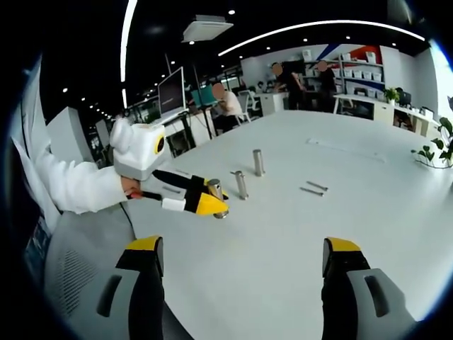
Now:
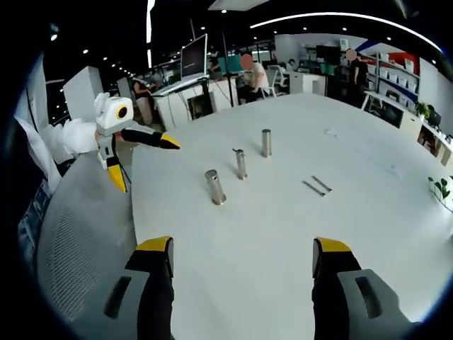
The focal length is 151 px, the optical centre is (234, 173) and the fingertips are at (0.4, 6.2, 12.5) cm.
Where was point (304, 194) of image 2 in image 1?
[303, 198]
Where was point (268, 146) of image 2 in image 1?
[260, 165]
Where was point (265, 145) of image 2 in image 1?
[257, 165]
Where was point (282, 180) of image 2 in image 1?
[281, 191]
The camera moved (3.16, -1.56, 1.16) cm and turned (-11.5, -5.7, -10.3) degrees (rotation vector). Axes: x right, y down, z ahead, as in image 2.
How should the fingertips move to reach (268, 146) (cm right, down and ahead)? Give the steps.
Same point in image 1: (260, 165)
Lens distortion: too large to triangulate
Estimated depth ≈ 32.9 cm
Right of the camera ≈ 7.5 cm
Down from the camera ≈ -6.1 cm
Offset = (right, down, depth) - fingertips = (7.5, -6.1, 32.9) - (0.4, 6.2, 12.5) = (7.1, -12.3, 20.4) cm
Would the fingertips close on that exact spot? no
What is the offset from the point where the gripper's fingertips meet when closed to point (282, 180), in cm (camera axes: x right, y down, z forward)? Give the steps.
Same point in image 1: (281, 191)
Lens distortion: small
Without the rotation = (281, 191) rotated by (11.5, 5.7, 10.3) degrees = (296, 171)
Disparity in x = 296 - 282 = 14 px
Pixels from centre = 296 - 234 = 62 px
Depth = (focal length × move right - pixels from centre × move ahead) / disparity = (151 × 3.16 - 62 × 1.16) / 14 = (477.16 - 71.92) / 14 = 405.24 / 14 = 28.9 cm
Right of the camera ≈ 9.5 cm
Down from the camera ≈ 1.3 cm
Offset = (right, down, depth) - fingertips = (9.5, 1.3, 28.9) - (0.4, 6.2, 12.5) = (9.1, -4.9, 16.4) cm
Would the fingertips close on that exact spot? no
